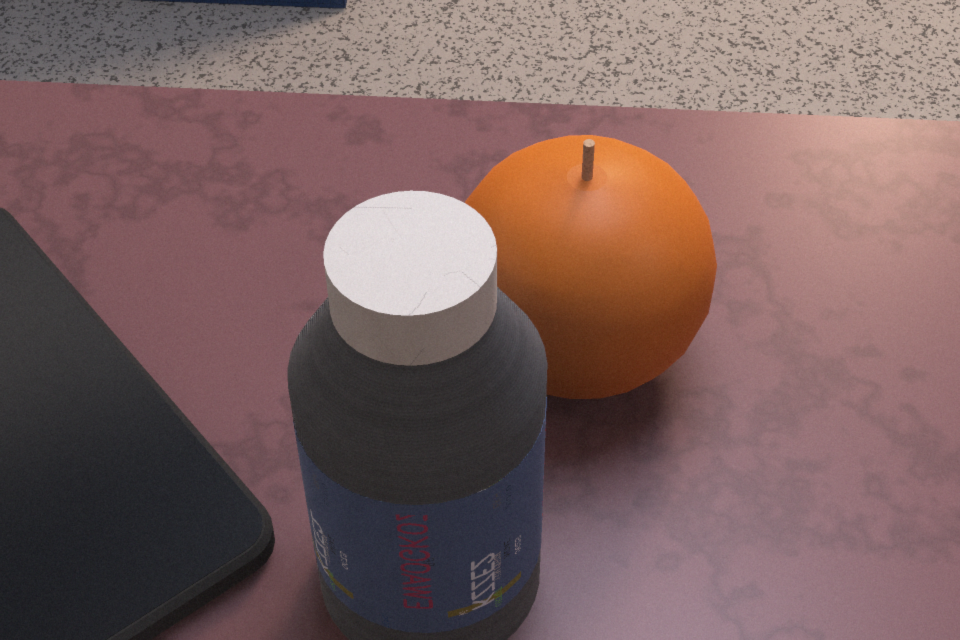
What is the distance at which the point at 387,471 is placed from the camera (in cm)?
27.3

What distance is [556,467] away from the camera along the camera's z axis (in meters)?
0.360

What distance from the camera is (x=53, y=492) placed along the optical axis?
1.138ft

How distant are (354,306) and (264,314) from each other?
139 mm

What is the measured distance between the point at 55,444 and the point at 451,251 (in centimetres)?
13.6

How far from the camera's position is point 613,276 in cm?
33.3

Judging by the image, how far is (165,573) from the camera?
333mm

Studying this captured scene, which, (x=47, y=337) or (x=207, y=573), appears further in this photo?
(x=47, y=337)

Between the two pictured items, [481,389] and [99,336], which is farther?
[99,336]

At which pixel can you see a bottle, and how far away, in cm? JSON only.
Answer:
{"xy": [420, 427], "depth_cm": 27.0}

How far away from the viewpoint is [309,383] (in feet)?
0.915

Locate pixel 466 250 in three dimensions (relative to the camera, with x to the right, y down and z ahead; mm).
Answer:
(-2, -12, 266)

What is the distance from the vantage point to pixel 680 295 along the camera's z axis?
341mm

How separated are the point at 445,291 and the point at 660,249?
0.091m

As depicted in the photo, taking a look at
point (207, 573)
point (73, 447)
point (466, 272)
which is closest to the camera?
point (466, 272)

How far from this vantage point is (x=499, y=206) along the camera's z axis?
1.126 feet

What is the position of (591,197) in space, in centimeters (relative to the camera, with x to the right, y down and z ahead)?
(2.5, -2.7, 33.8)

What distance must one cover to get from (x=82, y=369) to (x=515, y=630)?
0.124 m
